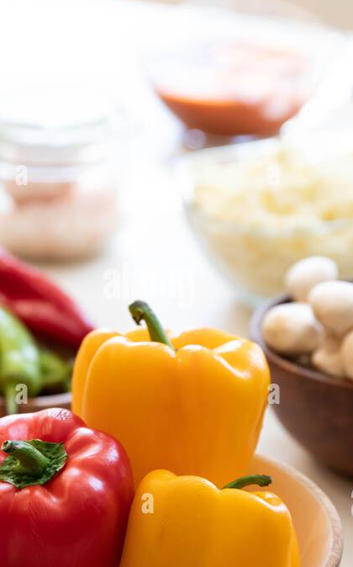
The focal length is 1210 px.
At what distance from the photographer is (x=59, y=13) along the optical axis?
2.17 meters

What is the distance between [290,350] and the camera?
0.95m

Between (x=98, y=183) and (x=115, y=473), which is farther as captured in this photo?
(x=98, y=183)

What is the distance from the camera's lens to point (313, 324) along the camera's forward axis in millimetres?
951

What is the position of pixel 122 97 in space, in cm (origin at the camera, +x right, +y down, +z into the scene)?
(-8, -27, 177)

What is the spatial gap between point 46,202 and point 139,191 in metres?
0.22

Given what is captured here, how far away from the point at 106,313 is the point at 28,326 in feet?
0.44

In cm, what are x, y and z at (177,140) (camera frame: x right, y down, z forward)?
(0, -19, 165)

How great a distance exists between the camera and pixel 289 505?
0.79m

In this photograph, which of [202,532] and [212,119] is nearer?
[202,532]

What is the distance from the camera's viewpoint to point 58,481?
68cm

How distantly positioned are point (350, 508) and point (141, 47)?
1.16 m

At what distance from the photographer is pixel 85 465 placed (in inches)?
26.9

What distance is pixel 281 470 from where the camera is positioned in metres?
0.81

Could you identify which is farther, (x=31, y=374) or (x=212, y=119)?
(x=212, y=119)

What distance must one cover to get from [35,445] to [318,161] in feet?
2.18

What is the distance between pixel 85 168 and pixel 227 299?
219 mm

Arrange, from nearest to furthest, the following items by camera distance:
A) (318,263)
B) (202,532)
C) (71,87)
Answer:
(202,532), (318,263), (71,87)

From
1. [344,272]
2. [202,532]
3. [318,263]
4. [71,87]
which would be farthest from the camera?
[71,87]

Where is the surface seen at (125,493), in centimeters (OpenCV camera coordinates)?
(-3, 12, 70)

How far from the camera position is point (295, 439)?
98 centimetres

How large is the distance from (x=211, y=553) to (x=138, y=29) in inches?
60.4

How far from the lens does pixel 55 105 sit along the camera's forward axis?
1.40 m
